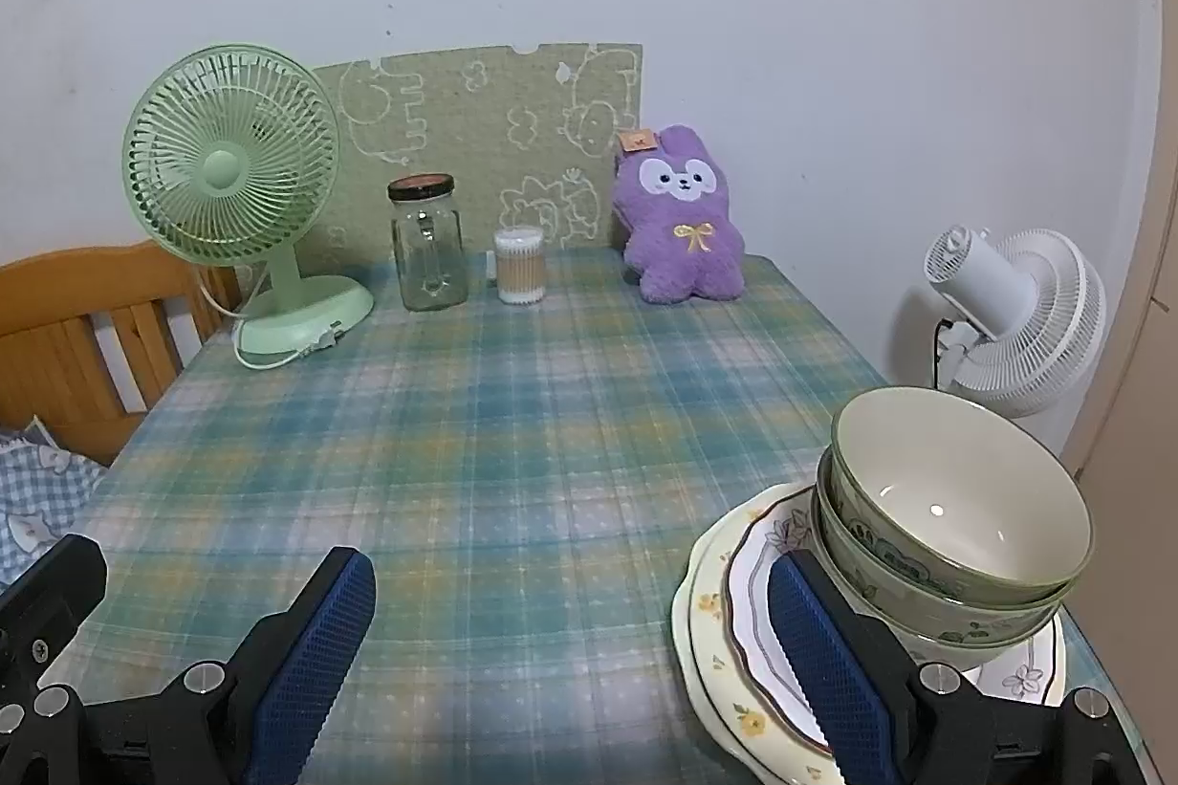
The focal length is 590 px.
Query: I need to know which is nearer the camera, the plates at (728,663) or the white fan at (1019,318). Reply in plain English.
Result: Between the plates at (728,663) and the white fan at (1019,318), the lens is nearest to the plates.
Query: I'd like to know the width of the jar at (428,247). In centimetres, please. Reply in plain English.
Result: The width of the jar at (428,247) is 7.4 cm.
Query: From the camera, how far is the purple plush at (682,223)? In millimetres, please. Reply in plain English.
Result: Seen from the camera, the purple plush at (682,223) lies at a depth of 608 mm.
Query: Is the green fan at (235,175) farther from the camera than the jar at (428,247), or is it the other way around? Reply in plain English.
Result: Of the pair the green fan at (235,175) and the jar at (428,247), the one farther out is the jar.
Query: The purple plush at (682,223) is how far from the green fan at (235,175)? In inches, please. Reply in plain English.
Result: The 3D distance between the green fan at (235,175) and the purple plush at (682,223) comes to 17.7 in.
